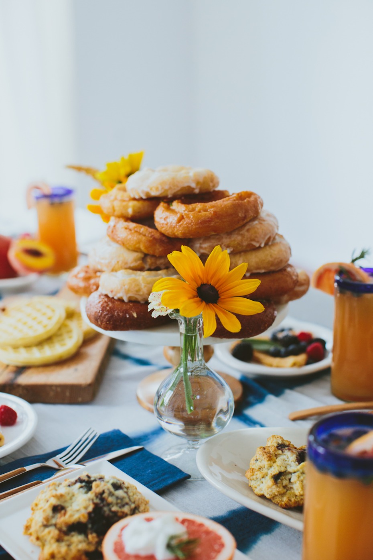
The range from the camera to the glazed donut near x=207, y=214 is 96.9 cm.
The range from the camera to the clear glass bud vase near x=192, y=398 is 90.3 cm.
The range from the camera to the white cake stand near x=166, y=331 is 98.6 cm.
